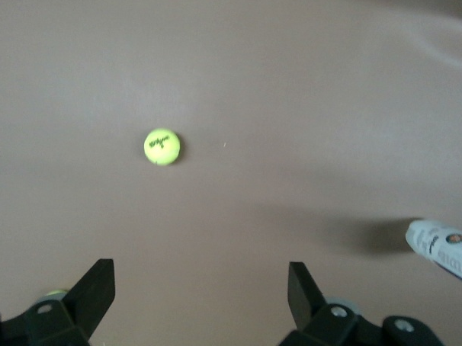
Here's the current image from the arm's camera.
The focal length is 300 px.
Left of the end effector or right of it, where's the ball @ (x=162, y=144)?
In this image, the ball @ (x=162, y=144) sits on the gripper's left.
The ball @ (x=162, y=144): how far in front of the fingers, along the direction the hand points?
Moving straight along its axis, the tool tip reaches the level of the ball @ (x=162, y=144) after 0.401 meters.
